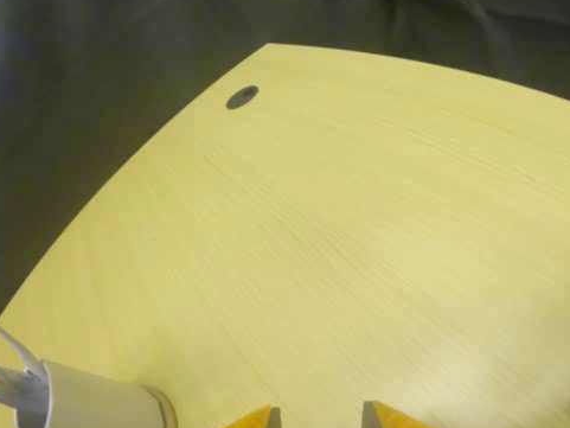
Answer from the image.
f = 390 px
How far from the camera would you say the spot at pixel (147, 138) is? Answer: Approximately 675 mm
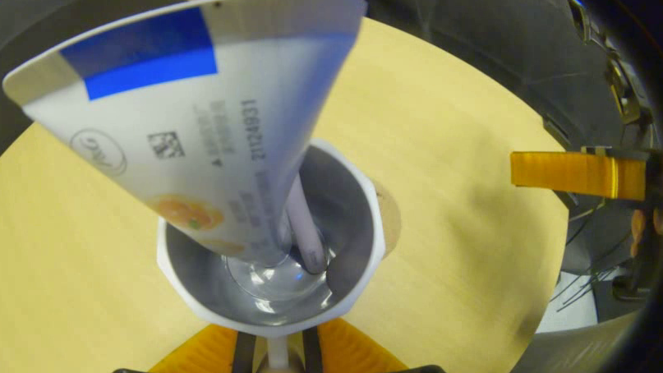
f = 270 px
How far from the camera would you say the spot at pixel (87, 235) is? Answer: Approximately 166 mm
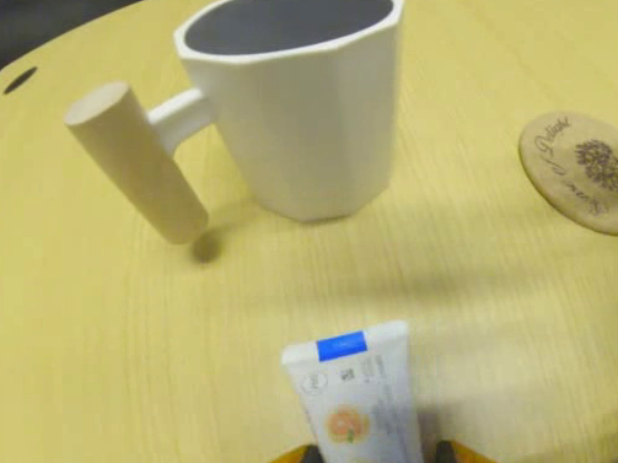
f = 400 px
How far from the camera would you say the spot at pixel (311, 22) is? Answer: Approximately 151 mm
